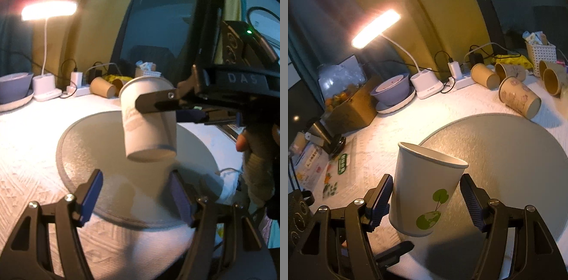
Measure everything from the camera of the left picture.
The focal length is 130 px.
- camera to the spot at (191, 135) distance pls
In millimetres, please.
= 332
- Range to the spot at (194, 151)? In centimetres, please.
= 26.4
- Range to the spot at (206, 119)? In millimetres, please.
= 155
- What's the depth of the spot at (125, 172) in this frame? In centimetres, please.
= 18.0
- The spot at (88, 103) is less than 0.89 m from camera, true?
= Yep.
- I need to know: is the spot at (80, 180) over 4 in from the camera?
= Yep.
